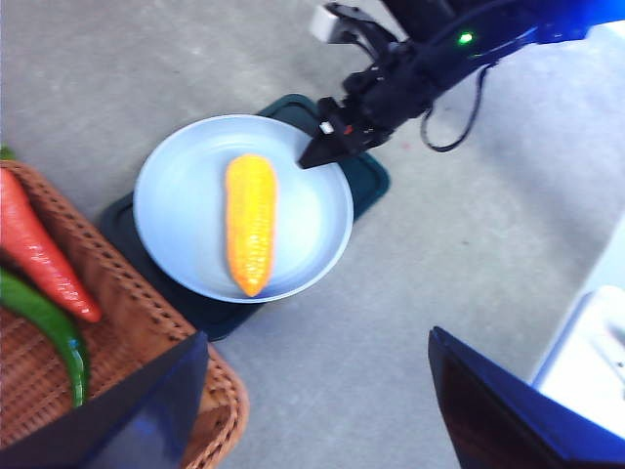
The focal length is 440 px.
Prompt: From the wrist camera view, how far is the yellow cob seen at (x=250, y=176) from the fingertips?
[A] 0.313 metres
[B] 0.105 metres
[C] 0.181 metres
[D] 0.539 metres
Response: A

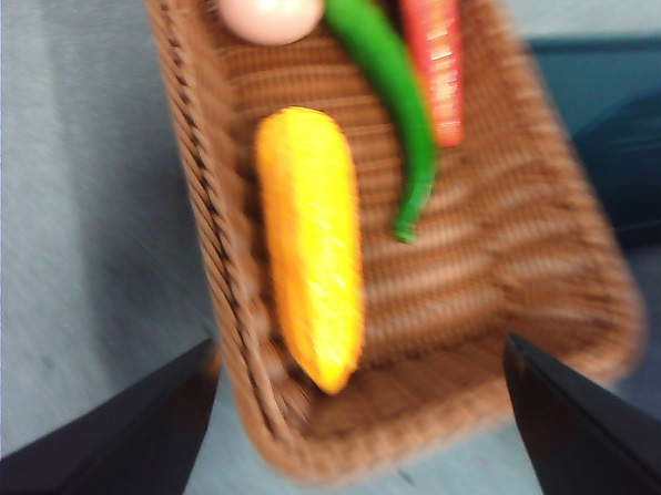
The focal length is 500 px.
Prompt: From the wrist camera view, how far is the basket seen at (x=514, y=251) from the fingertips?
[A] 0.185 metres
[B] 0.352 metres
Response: A

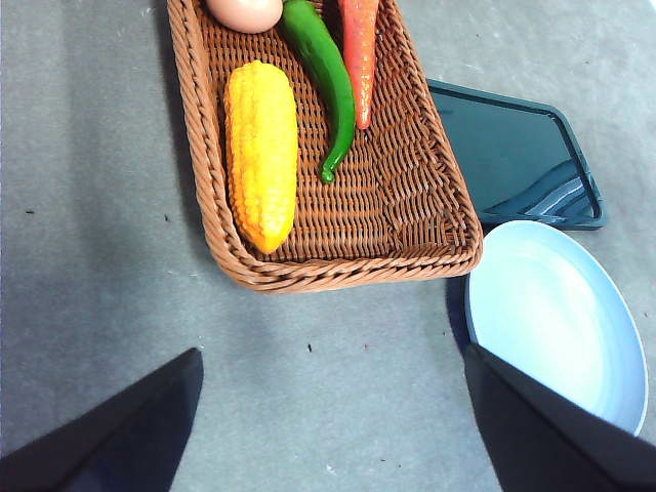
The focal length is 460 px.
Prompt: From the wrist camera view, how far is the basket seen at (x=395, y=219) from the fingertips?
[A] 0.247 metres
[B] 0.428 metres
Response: A

